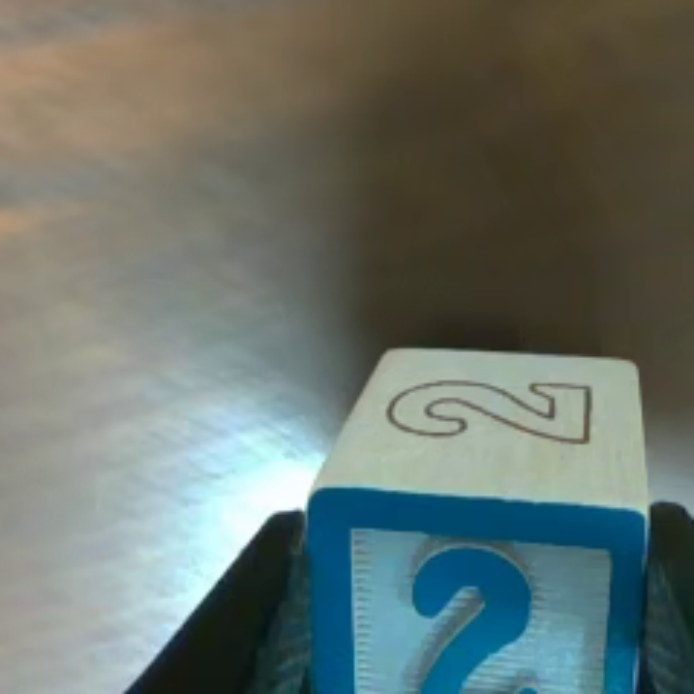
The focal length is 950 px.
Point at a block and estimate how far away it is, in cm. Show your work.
Pixel: (477, 512)
Opposite edges: (310, 549), (643, 563)
Span in pixels = √((643 − 310)² + (563 − 549)²) = 333 px
True span ≈ 2.9 cm
Depth = focal length × true span / span in pixels = 950 × 2.9 / 333 = 8.3 cm
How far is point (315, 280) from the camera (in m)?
0.117
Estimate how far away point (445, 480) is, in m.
0.081
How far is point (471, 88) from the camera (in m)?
0.113
